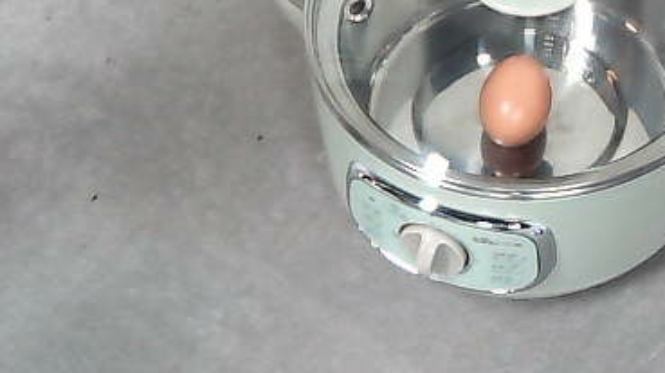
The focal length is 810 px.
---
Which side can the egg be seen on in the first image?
right
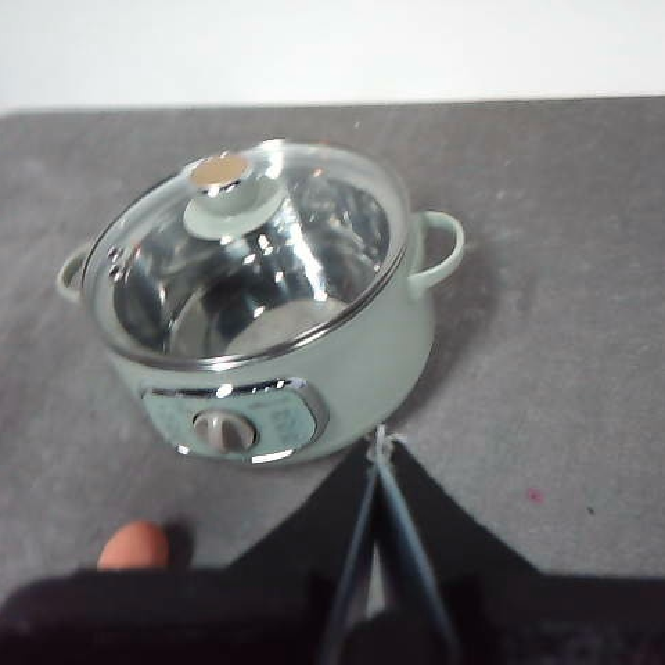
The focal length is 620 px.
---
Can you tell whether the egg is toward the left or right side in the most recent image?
left
